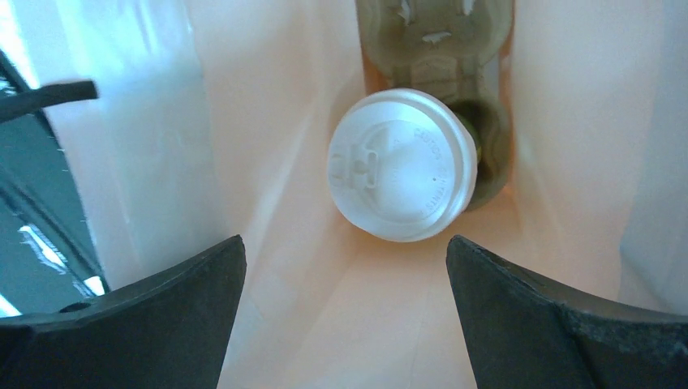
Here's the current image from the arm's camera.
Straight-line distance, gripper fingertips to the white lid?
(A) 91 millimeters
(B) 45 millimeters
(C) 64 millimeters
(C) 64 millimeters
